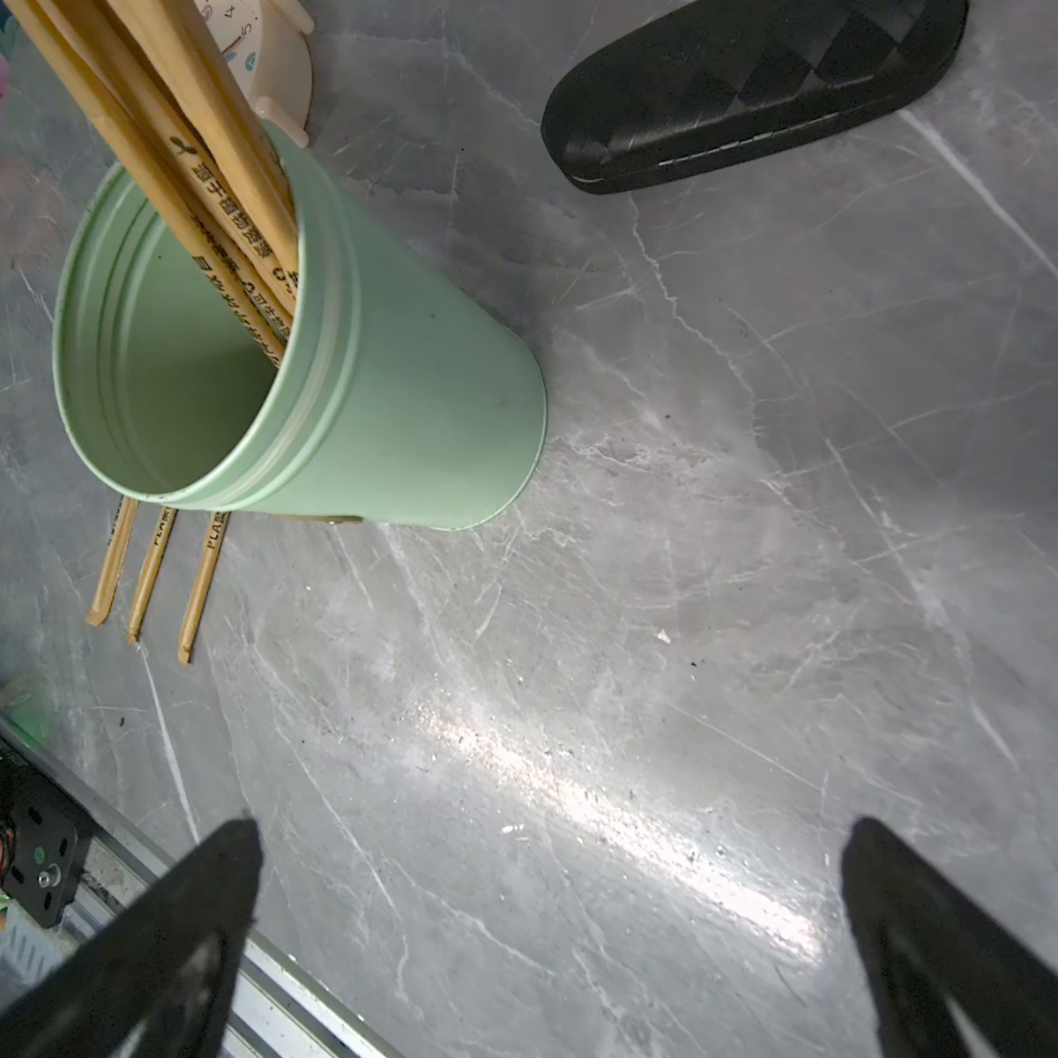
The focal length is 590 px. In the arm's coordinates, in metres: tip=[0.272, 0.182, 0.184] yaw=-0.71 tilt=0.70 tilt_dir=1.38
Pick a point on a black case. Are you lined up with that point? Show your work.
Black case: pixel (732, 82)
Where the gripper would land if it went straight down: (690, 695)
Error right in the picture ~ 0.027 m
Error up in the picture ~ 0.223 m
Picture right, in the arm's axes = (cos(yaw), sin(yaw)) = (cos(-0.71), sin(-0.71)) = (0.758, -0.652)
Picture up, in the arm's axes = (-sin(yaw), cos(yaw)) = (0.652, 0.758)
Move = error right * picture right + error up * picture up = 0.027 * (0.758, -0.652) + 0.223 * (0.652, 0.758) = (0.166, 0.151) m
Goal = tip + move = (0.272, 0.182) + (0.166, 0.151) = (0.438, 0.333) m
Distance to move = sqrt(0.166**2 + 0.151**2) = 0.224 m
Lined up (within 0.02 m)? 0.224 >= 0.02, so no
